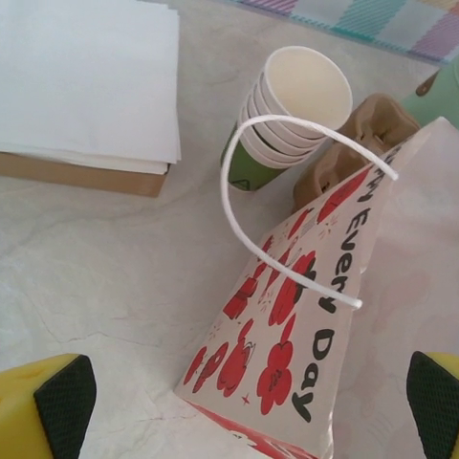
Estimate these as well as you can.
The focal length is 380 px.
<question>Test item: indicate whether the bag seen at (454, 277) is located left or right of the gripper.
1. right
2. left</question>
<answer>1</answer>
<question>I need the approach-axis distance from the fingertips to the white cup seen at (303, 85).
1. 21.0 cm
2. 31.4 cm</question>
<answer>2</answer>
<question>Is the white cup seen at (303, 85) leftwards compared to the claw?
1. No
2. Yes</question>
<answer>1</answer>
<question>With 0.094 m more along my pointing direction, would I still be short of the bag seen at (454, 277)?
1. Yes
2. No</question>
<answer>1</answer>
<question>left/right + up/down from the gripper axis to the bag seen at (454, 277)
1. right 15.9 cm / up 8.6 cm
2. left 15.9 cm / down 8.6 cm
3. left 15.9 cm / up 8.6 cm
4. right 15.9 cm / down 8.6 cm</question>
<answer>4</answer>
